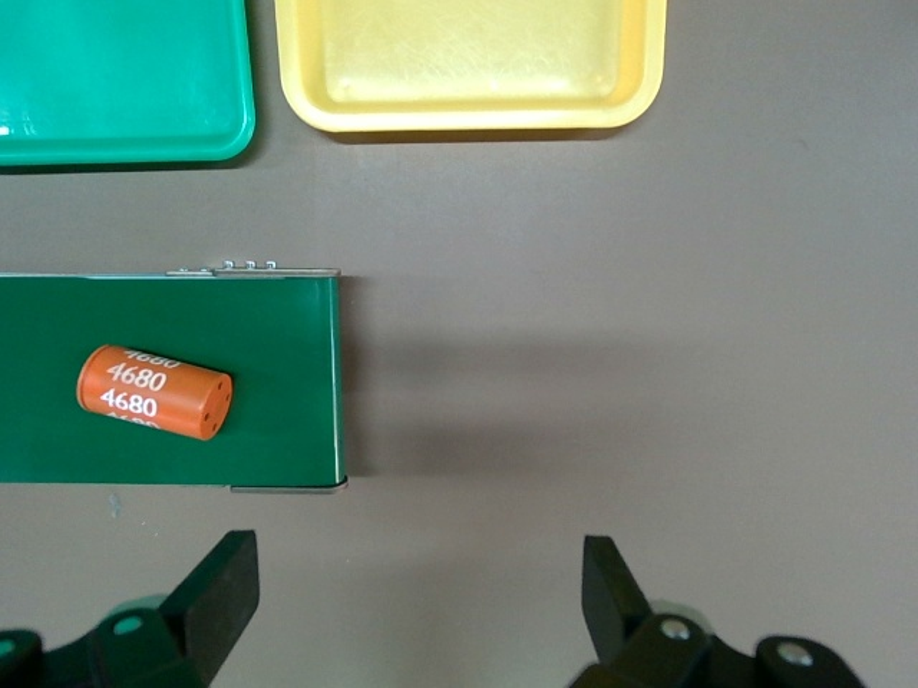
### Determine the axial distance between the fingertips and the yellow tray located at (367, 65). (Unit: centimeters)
26.9cm

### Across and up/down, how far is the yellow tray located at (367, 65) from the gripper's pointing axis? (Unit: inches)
2.2in to the left / 9.3in up

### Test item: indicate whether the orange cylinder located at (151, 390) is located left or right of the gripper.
Left

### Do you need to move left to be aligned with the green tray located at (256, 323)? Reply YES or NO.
YES

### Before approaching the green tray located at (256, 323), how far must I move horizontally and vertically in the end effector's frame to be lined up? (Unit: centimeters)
12.7cm to the left / 5.0cm up

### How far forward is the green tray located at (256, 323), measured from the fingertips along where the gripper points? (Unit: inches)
8.7in

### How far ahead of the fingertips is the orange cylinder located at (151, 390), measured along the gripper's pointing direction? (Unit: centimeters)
20.1cm

